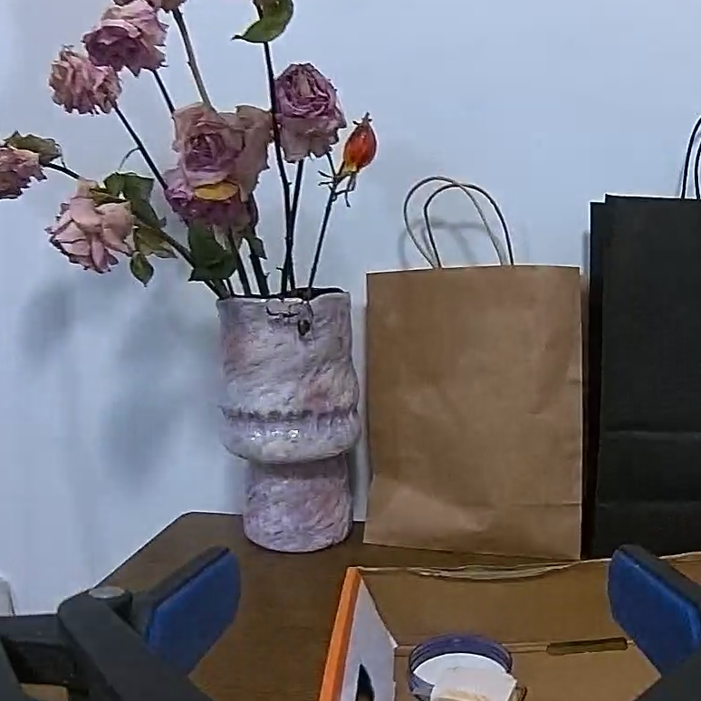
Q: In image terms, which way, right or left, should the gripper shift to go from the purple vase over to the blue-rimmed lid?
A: right
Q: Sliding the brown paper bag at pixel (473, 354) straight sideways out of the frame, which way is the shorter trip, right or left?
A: right
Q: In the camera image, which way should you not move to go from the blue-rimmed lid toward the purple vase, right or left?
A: right
